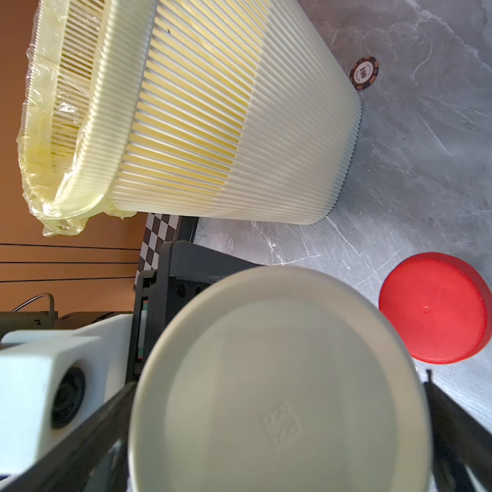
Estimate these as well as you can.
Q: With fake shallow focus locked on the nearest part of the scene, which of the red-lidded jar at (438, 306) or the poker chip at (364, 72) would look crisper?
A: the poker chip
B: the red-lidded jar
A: B
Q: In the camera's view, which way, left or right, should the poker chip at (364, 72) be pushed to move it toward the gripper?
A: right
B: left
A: B
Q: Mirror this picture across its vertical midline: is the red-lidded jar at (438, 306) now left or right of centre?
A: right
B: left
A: B
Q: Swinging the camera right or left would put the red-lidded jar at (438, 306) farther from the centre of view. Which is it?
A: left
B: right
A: A
